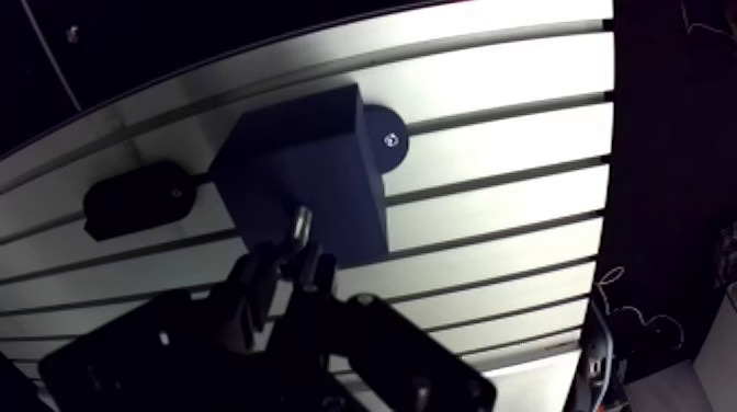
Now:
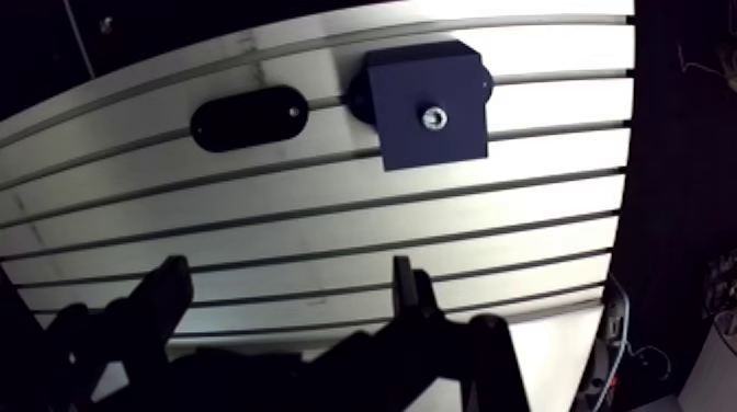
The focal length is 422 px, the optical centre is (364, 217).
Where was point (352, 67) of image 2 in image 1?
[231, 134]
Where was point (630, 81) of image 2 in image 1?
[609, 107]
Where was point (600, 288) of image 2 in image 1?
[577, 331]
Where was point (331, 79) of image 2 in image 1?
[208, 150]
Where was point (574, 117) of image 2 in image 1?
[531, 161]
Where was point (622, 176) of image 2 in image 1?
[600, 220]
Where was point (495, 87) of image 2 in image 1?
[413, 138]
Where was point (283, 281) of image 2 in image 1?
hidden
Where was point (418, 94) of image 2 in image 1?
[281, 193]
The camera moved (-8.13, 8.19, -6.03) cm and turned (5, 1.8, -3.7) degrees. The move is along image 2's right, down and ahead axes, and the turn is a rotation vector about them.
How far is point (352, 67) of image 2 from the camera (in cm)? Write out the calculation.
Match in image 1: (231, 134)
Lens distortion: too large to triangulate
Depth ≈ 31.8 cm
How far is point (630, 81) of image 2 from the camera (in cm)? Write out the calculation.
Match in image 1: (609, 107)
Lens distortion: too large to triangulate
Depth ≈ 31.3 cm
